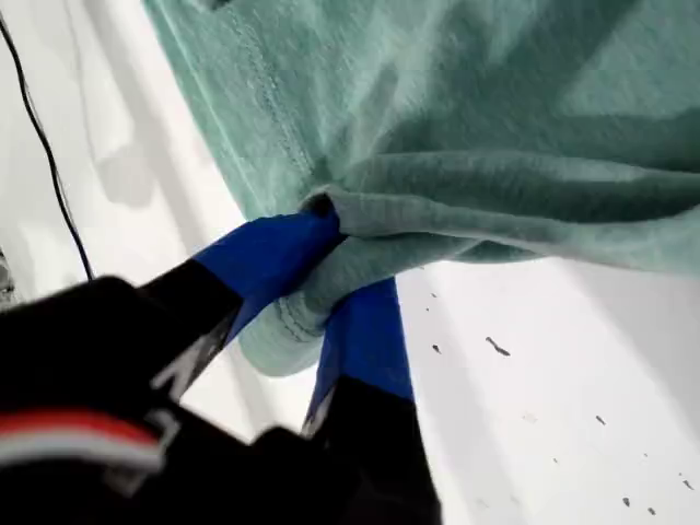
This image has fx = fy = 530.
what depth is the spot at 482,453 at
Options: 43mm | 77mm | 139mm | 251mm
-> 251mm
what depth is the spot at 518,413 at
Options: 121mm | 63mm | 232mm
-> 232mm
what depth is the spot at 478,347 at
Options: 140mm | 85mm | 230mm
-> 230mm
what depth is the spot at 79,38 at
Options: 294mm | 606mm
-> 294mm
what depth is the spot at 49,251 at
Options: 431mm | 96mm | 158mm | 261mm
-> 431mm
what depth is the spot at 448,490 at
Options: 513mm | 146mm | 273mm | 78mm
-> 273mm
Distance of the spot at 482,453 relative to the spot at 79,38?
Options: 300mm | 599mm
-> 300mm
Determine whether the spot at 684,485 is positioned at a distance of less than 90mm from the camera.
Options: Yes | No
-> No
